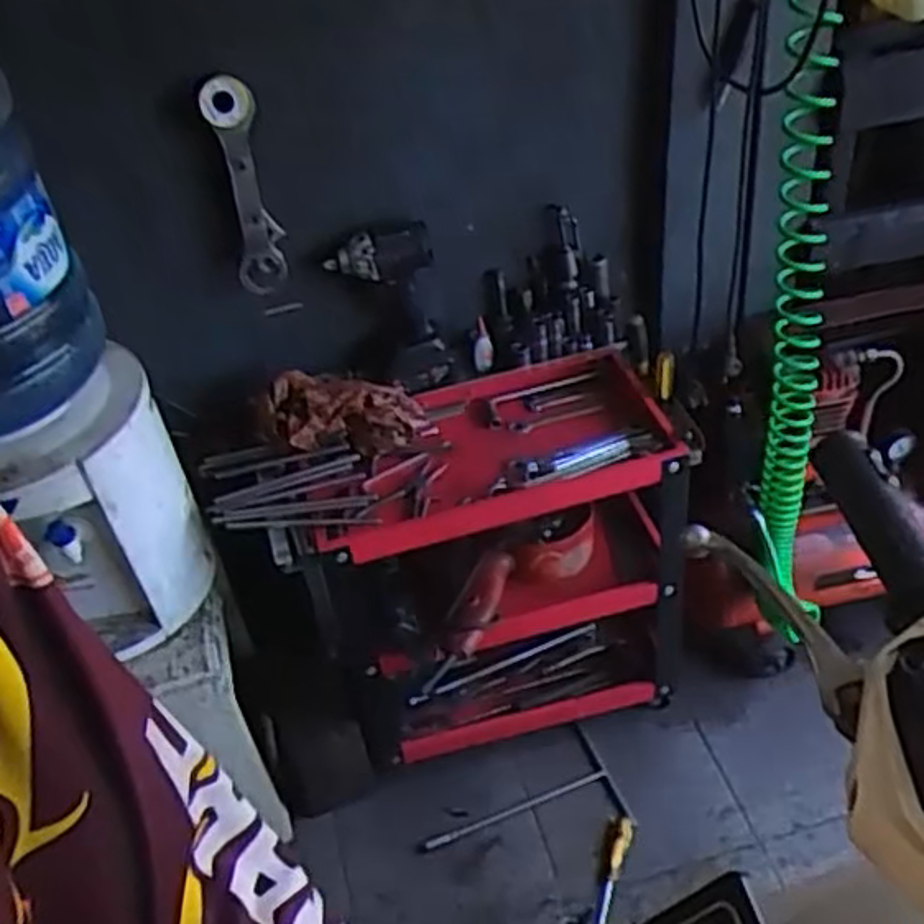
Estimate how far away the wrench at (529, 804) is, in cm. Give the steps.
Edges: (416, 849), (634, 817)
Physical size across the line of sight ≈ 33.9 cm
Size in pixels = sqrt((634 - 416)^2 + (849 - 817)^2) = 220 px
Focal length ≈ 990 px
Depth = focal length * physical size / size in pixels = 990 * 33.9 / 220 = 152.6 cm
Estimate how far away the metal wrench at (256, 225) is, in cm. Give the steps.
Edges: (219, 73), (273, 293)
Physical size across the line of sight ≈ 28.1 cm
Size in pixels = sqrt((273 - 219)^2 + (293 - 73)^2) = 227 px
Depth = focal length * physical size / size in pixels = 990 * 28.1 / 227 = 122.6 cm
